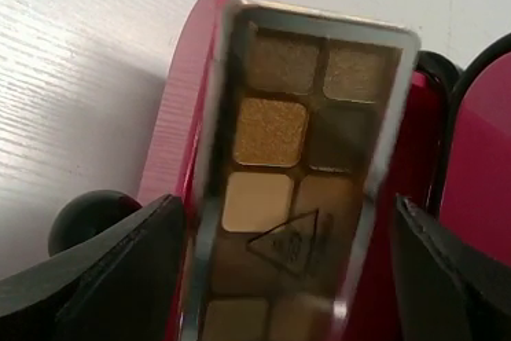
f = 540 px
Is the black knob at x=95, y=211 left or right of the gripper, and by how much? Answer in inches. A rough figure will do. Lining my fingers up with the black knob at x=95, y=211 takes a sideways move of 2 in to the left.
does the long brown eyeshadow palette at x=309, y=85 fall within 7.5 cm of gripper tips Yes.
